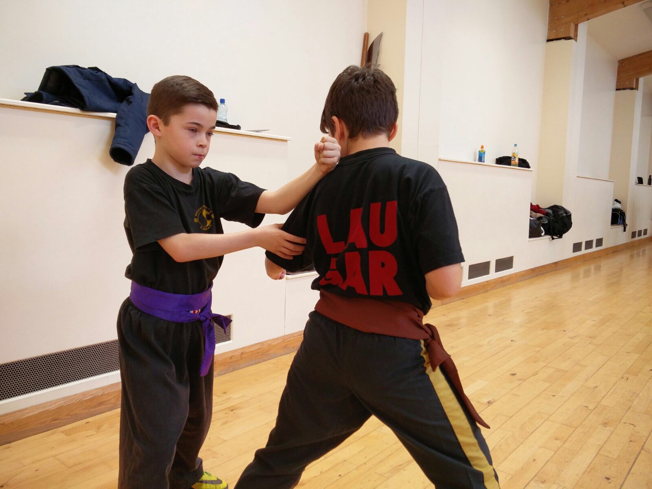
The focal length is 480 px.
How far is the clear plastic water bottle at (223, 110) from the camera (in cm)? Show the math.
Edges: (221, 98), (222, 122)
Actual span ≈ 12.2 cm
Apparent span = √((222 - 221)² + (122 - 98)²) = 24 px
Distance = focal length · actual span / apparent span = 480 · 12.2 / 24 = 244.0 cm
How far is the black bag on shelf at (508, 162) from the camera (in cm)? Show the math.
Edges: (495, 159), (529, 164)
Actual span ≈ 36.6 cm
Apparent span = √((529 - 495)² + (164 - 159)²) = 34 px
Distance = focal length · actual span / apparent span = 480 · 36.6 / 34 = 516.7 cm
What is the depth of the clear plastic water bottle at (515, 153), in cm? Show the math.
Edges: (516, 143), (514, 166)
Actual span ≈ 24.6 cm
Apparent span = √((516 - 514)² + (166 - 143)²) = 23 px
Distance = focal length · actual span / apparent span = 480 · 24.6 / 23 = 513.4 cm
